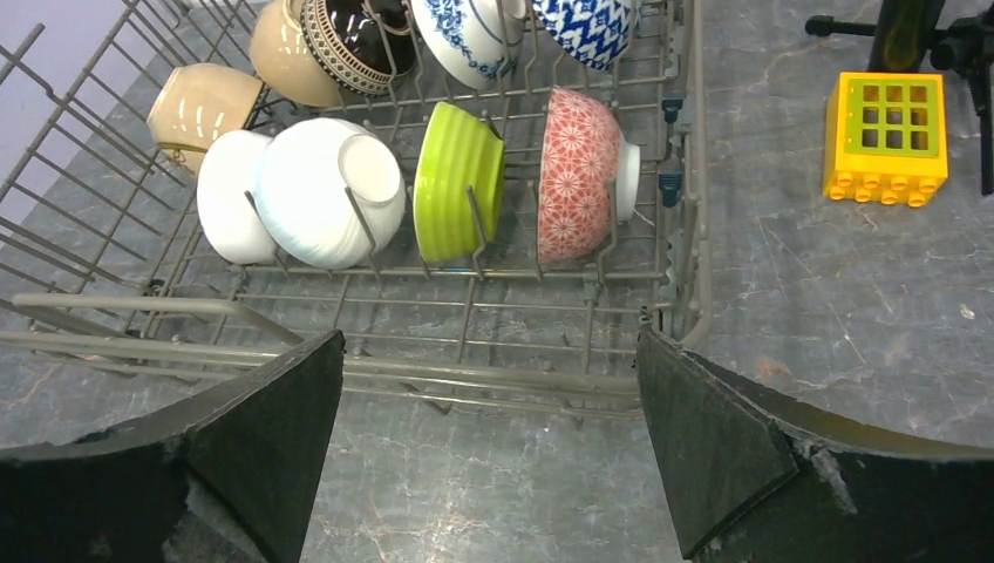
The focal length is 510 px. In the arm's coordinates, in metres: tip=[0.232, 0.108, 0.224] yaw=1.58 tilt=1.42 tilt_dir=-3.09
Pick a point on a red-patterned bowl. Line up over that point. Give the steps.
Red-patterned bowl: pixel (581, 126)
Going straight down, the gripper lands at: (575, 469)
Offset right in the picture ≈ 0.032 m
Offset up in the picture ≈ 0.161 m
Picture right, in the arm's axes = (cos(yaw), sin(yaw)) = (cos(1.58), sin(1.58)) = (-0.009, 1.000)
Picture up, in the arm's axes = (-sin(yaw), cos(yaw)) = (-1.000, -0.009)
Move = offset right × picture right + offset up × picture up = 0.032 × (-0.009, 1.000) + 0.161 × (-1.000, -0.009) = (-0.161, 0.031) m
Target = tip + move = (0.232, 0.108) + (-0.161, 0.031) = (0.071, 0.139) m
Length of the move = √((-0.161)² + 0.031²) = 0.164 m
Lined up before moving (within 0.02 m)? 0.164 ≥ 0.02, so no
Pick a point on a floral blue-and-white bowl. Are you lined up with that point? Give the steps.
Floral blue-and-white bowl: pixel (470, 32)
Going straight down, the gripper lands at: (575, 469)
Offset right in the picture ≈ -0.046 m
Offset up in the picture ≈ 0.318 m
Picture right, in the arm's axes = (cos(yaw), sin(yaw)) = (cos(1.58), sin(1.58)) = (-0.009, 1.000)
Picture up, in the arm's axes = (-sin(yaw), cos(yaw)) = (-1.000, -0.009)
Move = offset right × picture right + offset up × picture up = -0.046 × (-0.009, 1.000) + 0.318 × (-1.000, -0.009) = (-0.318, -0.049) m
Target = tip + move = (0.232, 0.108) + (-0.318, -0.049) = (-0.086, 0.059) m
Length of the move = √((-0.318)² + (-0.049)²) = 0.322 m
Lined up (within 0.02 m)? 0.322 ≥ 0.02, so no
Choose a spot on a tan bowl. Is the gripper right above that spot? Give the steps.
Tan bowl: pixel (209, 96)
Going straight down, the gripper lands at: (575, 469)
Offset right in the picture ≈ -0.278 m
Offset up in the picture ≈ 0.299 m
Picture right, in the arm's axes = (cos(yaw), sin(yaw)) = (cos(1.58), sin(1.58)) = (-0.009, 1.000)
Picture up, in the arm's axes = (-sin(yaw), cos(yaw)) = (-1.000, -0.009)
Move = offset right × picture right + offset up × picture up = -0.278 × (-0.009, 1.000) + 0.299 × (-1.000, -0.009) = (-0.296, -0.281) m
Target = tip + move = (0.232, 0.108) + (-0.296, -0.281) = (-0.064, -0.173) m
Length of the move = √((-0.296)² + (-0.281)²) = 0.408 m
Lined up (within 0.02 m)? 0.408 ≥ 0.02, so no
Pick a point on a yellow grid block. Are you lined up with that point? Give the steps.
Yellow grid block: pixel (885, 120)
Going straight down, the gripper lands at: (575, 469)
Offset right in the picture ≈ 0.245 m
Offset up in the picture ≈ 0.223 m
Picture right, in the arm's axes = (cos(yaw), sin(yaw)) = (cos(1.58), sin(1.58)) = (-0.009, 1.000)
Picture up, in the arm's axes = (-sin(yaw), cos(yaw)) = (-1.000, -0.009)
Move = offset right × picture right + offset up × picture up = 0.245 × (-0.009, 1.000) + 0.223 × (-1.000, -0.009) = (-0.225, 0.243) m
Target = tip + move = (0.232, 0.108) + (-0.225, 0.243) = (0.007, 0.351) m
Length of the move = √((-0.225)² + 0.243²) = 0.331 m
Lined up (within 0.02 m)? 0.331 ≥ 0.02, so no
